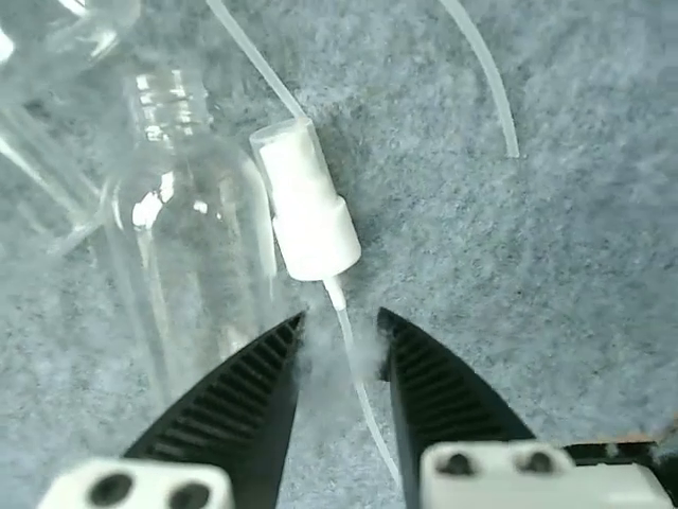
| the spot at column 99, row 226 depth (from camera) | 15.4 centimeters |
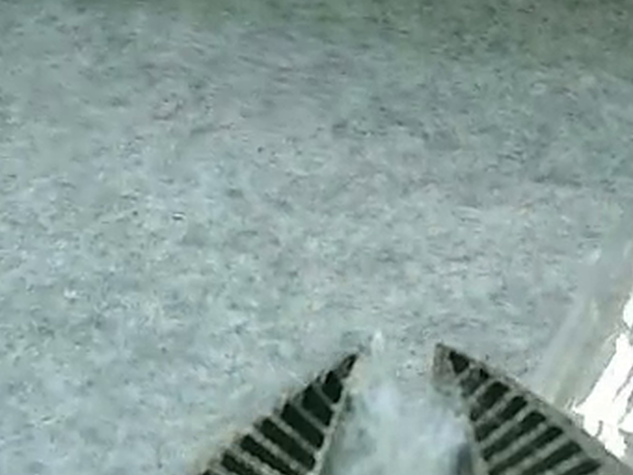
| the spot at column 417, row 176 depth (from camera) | 26.8 centimeters |
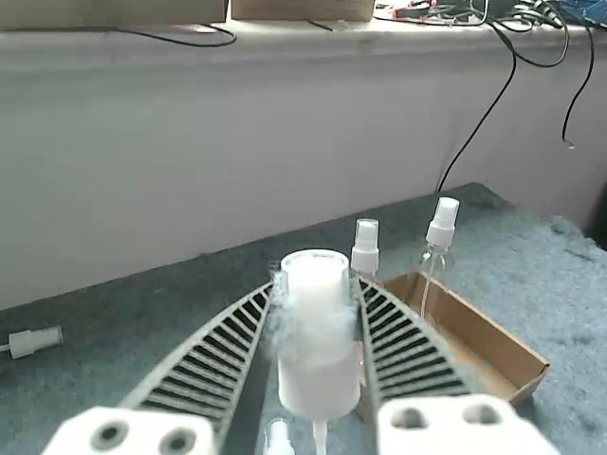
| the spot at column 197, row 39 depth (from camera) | 40.7 centimeters |
